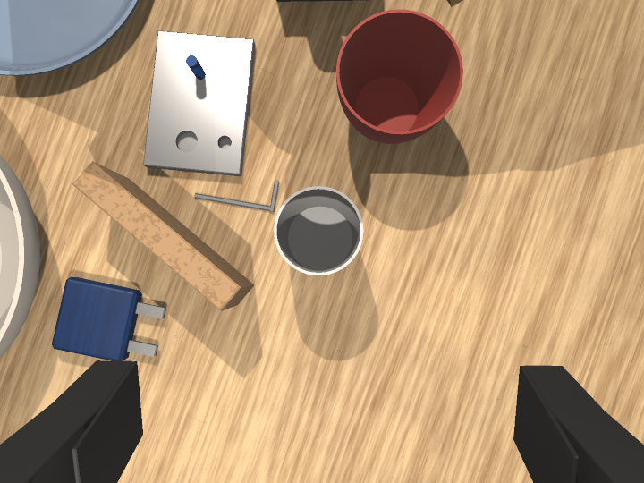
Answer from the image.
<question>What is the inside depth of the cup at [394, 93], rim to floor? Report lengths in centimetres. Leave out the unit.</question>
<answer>7</answer>
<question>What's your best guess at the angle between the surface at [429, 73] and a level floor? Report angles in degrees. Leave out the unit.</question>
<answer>79</answer>
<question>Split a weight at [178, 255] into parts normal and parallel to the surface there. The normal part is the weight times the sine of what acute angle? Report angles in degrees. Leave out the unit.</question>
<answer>90</answer>
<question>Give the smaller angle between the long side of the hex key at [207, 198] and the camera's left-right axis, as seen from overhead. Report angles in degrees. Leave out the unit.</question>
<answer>10</answer>
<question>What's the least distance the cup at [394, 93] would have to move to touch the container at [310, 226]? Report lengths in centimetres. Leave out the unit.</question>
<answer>3</answer>
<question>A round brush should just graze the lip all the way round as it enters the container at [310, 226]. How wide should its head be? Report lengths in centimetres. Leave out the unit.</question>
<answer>4</answer>
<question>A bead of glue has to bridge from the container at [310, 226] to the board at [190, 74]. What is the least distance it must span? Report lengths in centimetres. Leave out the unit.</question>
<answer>4</answer>
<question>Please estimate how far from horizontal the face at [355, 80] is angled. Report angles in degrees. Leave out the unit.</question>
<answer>76</answer>
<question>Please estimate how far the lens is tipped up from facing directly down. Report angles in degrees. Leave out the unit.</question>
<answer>3</answer>
